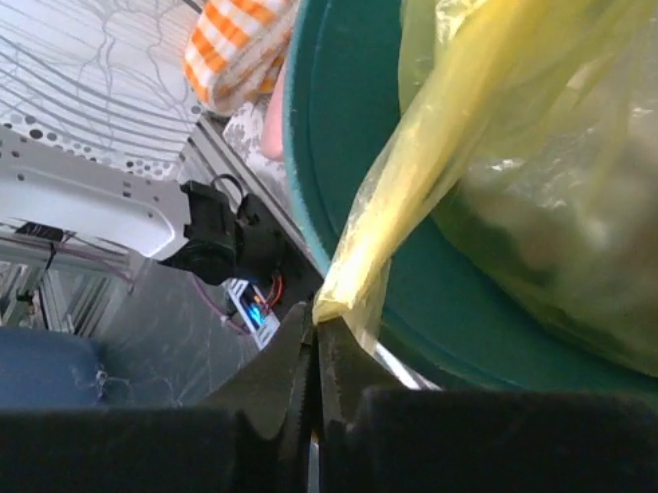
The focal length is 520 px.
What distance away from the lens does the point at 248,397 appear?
81 mm

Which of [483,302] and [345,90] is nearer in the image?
[483,302]

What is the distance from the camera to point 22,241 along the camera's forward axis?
2.567ft

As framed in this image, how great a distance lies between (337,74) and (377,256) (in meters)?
0.116

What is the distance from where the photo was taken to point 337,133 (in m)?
0.212

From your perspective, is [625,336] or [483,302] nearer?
[625,336]

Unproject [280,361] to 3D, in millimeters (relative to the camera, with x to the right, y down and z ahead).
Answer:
(-9, 22, 98)

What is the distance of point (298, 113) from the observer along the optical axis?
0.204 m

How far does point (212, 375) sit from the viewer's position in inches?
25.53

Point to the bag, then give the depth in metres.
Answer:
[385, 228], 0.129 metres

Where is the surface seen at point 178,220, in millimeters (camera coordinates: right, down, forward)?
(-140, -24, 481)

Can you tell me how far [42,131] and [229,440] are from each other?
0.824 meters

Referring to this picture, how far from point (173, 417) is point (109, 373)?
0.916 meters

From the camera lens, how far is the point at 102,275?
90.5 centimetres

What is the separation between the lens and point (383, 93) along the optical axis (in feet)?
0.753

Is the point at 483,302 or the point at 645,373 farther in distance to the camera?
the point at 483,302

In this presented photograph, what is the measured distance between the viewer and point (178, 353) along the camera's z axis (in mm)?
716

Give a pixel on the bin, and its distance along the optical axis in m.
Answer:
(345, 121), 0.217 m
